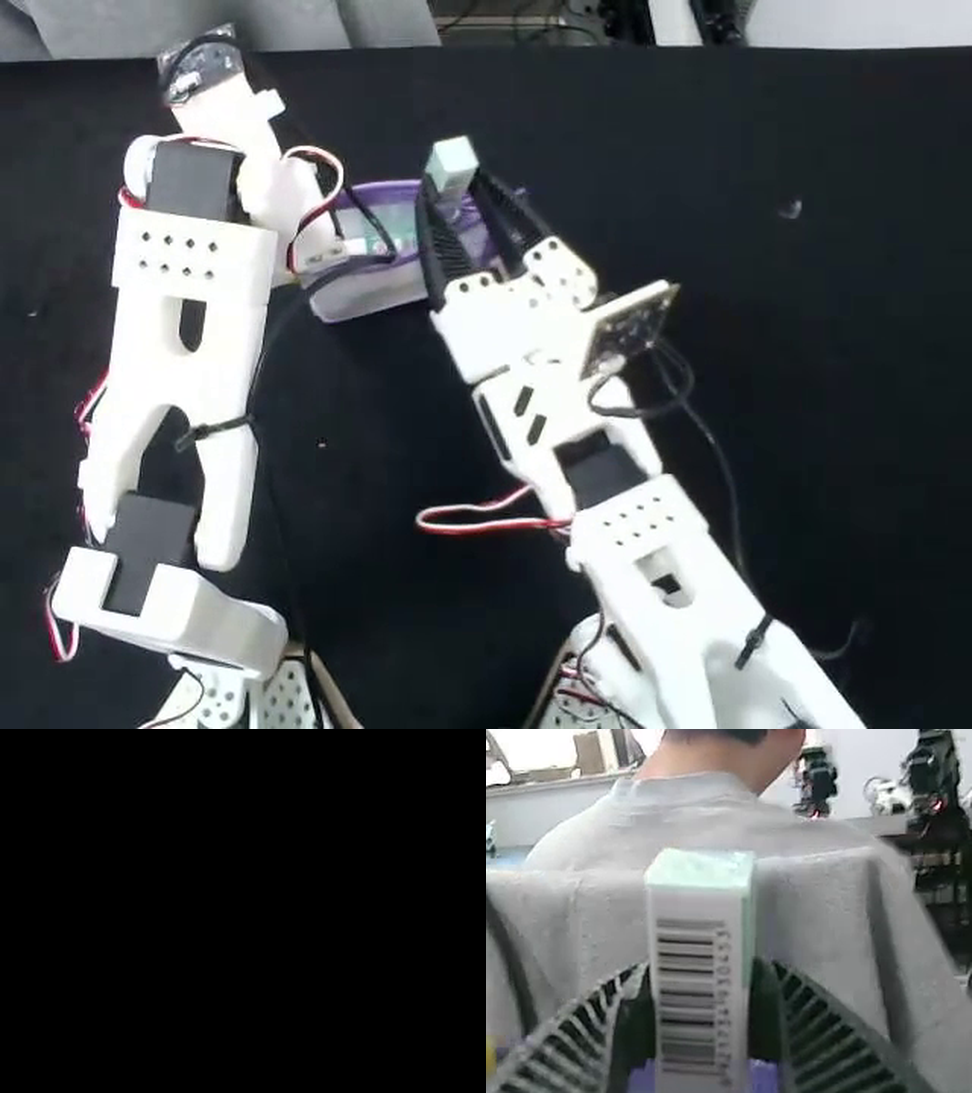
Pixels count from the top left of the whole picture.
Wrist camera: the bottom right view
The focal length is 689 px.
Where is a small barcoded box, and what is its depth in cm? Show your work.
Location: (703, 912)
Edge pixels: (654, 1004), (748, 1004)
Size in pixels = 748 - 654 = 94 px
Real size: about 1.7 cm
Distance from the camera = focal length * real size / size in pixels = 689 * 1.7 / 94 = 12.5 cm
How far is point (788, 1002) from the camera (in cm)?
11.7
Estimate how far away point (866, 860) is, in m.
0.469
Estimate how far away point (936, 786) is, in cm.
92.6
